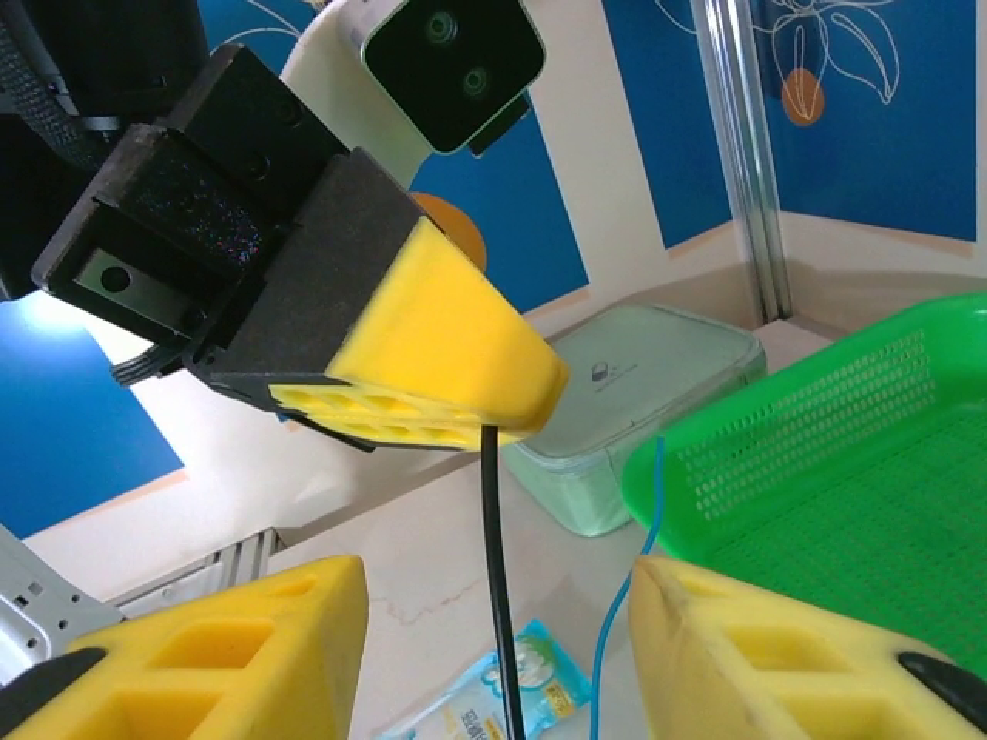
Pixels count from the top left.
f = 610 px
Query: Lateral offset direction of the blue printed packet relative to the TCP: left or right?
Result: left
Query: Homework: in the wrist camera image, how far above or below the gripper axis is the blue printed packet, in cm?
Result: down 34.7 cm
Query: depth from camera for the blue printed packet
Measure in cm.
Result: 43.7 cm
